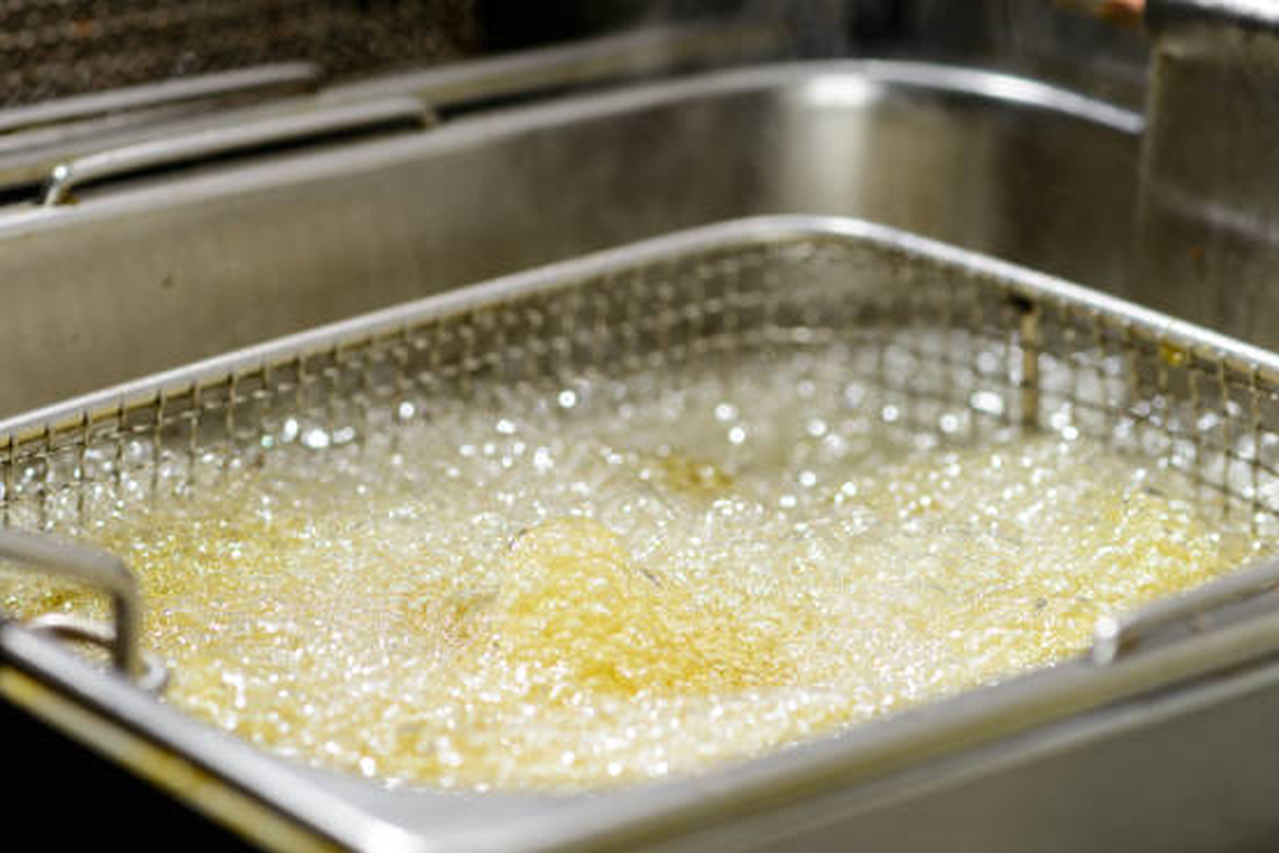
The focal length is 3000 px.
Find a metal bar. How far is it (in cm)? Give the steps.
Location: (230, 142)
Edge pixels: (49, 179), (425, 105)
Apparent size = sqrt((425 - 49)^2 + (179 - 105)^2) = 383 px
Actual size ≈ 10.0 cm
Distance = focal length * actual size / apparent size = 3000 * 10.0 / 383 = 78.3 cm
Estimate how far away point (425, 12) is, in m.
0.87
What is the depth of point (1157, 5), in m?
0.79
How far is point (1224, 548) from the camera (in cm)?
71.8
